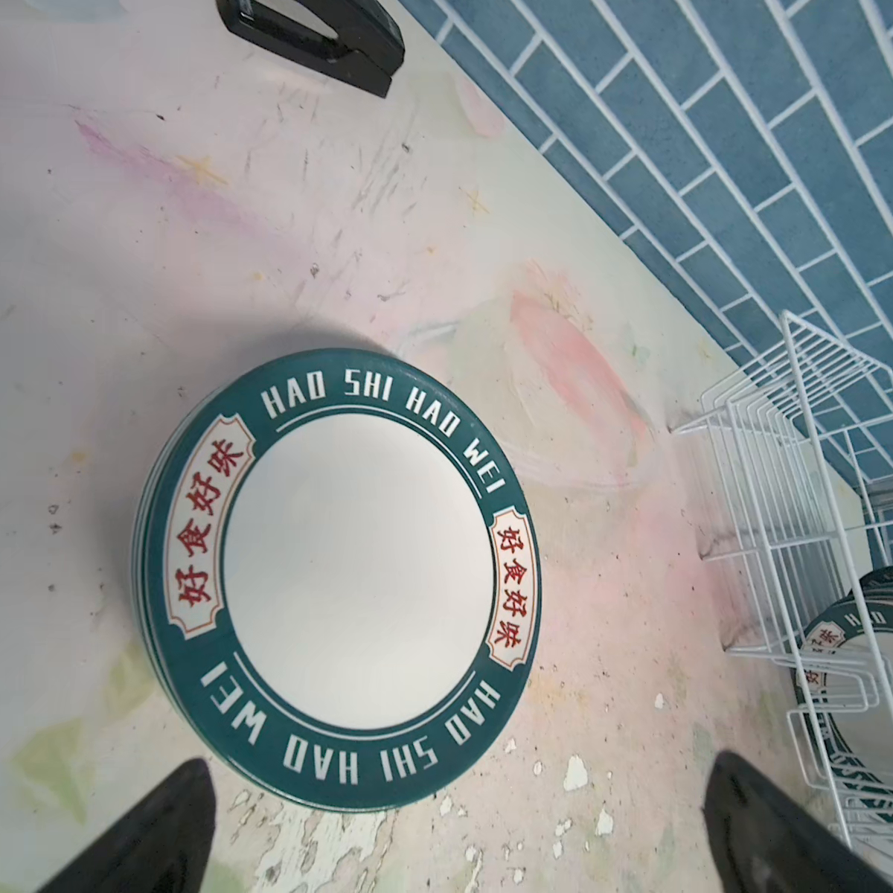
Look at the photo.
(1) Euclidean distance, fingertips → the plate at (339, 559)? Report lengths in mm. A rough figure will do.
Solution: 142
